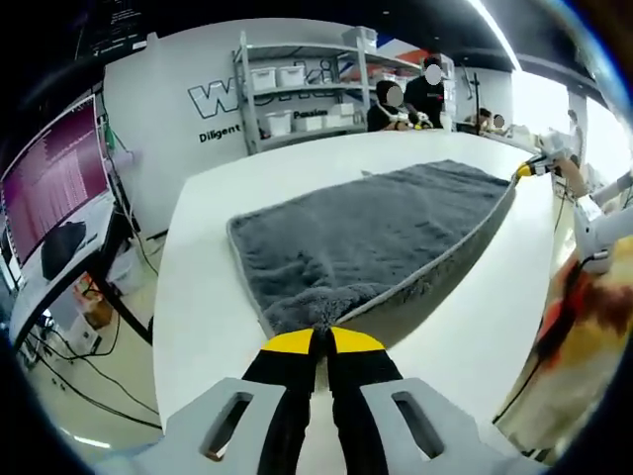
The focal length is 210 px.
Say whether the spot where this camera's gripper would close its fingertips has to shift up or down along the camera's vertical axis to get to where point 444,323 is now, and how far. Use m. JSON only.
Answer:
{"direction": "down", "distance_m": 0.031}

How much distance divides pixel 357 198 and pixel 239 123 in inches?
100.24

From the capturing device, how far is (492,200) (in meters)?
0.324

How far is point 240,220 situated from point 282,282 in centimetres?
16.9

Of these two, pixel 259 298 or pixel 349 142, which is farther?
pixel 349 142

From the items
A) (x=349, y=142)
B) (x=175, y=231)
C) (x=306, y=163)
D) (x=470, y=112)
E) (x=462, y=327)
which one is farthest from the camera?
(x=470, y=112)

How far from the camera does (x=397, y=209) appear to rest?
32.8 cm

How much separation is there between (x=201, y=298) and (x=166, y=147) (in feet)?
8.381

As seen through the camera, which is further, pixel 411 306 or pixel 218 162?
pixel 218 162

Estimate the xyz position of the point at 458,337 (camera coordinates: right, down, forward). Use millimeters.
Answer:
(127, 92, 145)

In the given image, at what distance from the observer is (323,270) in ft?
0.732

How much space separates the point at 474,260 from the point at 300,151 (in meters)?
0.830

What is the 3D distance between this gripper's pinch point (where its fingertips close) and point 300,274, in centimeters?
10.6

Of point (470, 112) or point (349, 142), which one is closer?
point (349, 142)

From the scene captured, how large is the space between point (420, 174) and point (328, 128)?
216.6cm

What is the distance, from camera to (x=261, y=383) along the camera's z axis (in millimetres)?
64

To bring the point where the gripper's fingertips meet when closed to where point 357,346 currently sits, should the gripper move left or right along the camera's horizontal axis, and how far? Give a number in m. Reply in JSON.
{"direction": "right", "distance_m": 0.021}

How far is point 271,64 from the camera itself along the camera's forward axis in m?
2.008

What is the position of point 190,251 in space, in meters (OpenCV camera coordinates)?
(-0.225, 0.025, 0.314)

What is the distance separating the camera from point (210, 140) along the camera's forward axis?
6.985 feet

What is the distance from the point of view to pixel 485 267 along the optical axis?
0.205 metres

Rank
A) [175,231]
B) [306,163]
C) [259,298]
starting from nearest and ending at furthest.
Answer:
[259,298]
[175,231]
[306,163]

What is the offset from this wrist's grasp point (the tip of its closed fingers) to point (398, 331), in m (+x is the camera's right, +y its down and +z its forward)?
(0.069, 0.030, 0.034)

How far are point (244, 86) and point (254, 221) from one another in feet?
8.277

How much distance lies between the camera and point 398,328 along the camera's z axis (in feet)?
0.526

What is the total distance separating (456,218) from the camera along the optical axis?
0.293m

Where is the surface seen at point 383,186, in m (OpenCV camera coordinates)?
(0.129, -0.103, 0.407)
